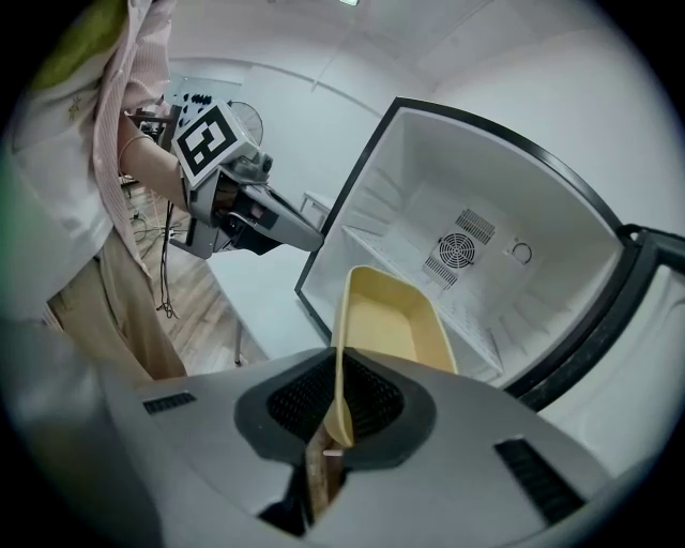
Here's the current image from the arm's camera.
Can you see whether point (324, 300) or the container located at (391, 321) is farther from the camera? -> point (324, 300)
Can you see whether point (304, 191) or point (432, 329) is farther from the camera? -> point (304, 191)
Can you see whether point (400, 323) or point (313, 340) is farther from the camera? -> point (313, 340)
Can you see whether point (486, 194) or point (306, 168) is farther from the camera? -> point (306, 168)
